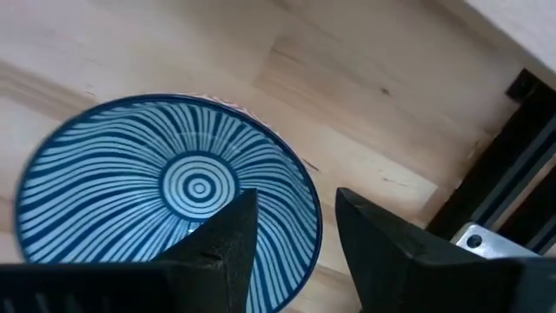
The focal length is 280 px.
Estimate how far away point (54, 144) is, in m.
0.133
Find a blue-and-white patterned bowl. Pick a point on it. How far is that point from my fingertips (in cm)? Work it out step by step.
Where the fingertips would meet: at (302, 207), depth ≈ 10.9 cm
Blue-and-white patterned bowl: at (165, 204), depth ≈ 15.8 cm
Forward = object depth − fingertip depth = 15.8 − 10.9 = 4.9 cm
Right of the fingertips ≈ -7.2 cm
Down from the fingertips ≈ 0.7 cm
Distance = √(forward² + right² + down²) = √(4.9² + (-7.2)² + 0.7²) = 8.7 cm
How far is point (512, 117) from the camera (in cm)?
17.3
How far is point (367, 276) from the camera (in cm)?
8.2
